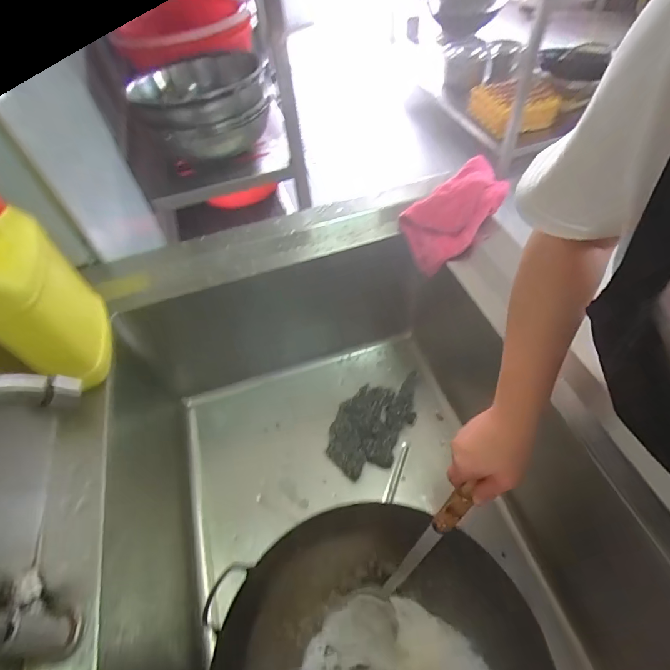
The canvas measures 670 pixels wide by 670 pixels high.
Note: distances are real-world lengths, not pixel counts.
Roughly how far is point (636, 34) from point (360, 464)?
644 millimetres

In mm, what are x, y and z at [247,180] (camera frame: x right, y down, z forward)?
(-229, -404, 1045)

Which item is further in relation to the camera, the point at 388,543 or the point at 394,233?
the point at 394,233

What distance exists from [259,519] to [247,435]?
146 millimetres

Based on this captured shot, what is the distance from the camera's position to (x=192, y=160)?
3.516 feet

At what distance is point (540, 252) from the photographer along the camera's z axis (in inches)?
15.11

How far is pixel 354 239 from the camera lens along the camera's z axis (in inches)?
25.65

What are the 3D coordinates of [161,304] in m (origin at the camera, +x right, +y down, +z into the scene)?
(-0.263, -0.047, 0.608)

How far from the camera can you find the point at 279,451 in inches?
28.69

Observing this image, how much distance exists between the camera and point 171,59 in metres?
1.147

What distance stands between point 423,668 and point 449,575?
109mm

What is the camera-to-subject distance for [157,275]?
0.612 m

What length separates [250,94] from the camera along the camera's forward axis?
102.7 cm

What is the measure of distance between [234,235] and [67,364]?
0.299 metres

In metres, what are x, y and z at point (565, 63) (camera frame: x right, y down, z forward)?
(1.025, -1.208, 1.782)

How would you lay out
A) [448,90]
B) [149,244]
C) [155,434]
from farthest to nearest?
1. [448,90]
2. [149,244]
3. [155,434]

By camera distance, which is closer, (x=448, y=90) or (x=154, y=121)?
(x=154, y=121)

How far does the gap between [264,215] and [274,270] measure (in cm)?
113.9

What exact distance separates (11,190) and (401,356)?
682mm

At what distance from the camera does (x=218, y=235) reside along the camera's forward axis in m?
0.635

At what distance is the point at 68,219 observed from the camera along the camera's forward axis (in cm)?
56.7

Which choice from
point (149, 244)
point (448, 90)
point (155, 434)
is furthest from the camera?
point (448, 90)

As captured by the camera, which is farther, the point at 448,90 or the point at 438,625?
the point at 448,90
